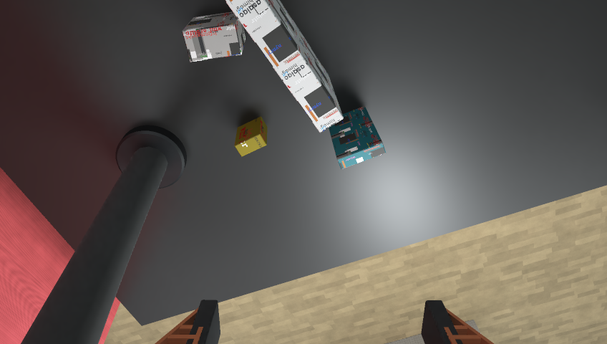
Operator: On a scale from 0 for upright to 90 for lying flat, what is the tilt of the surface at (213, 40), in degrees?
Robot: 90 deg
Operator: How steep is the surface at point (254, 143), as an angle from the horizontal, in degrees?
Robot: 0 deg
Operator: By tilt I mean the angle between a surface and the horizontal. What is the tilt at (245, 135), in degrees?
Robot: 90 deg
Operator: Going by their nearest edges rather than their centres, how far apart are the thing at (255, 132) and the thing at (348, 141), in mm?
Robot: 81 millimeters
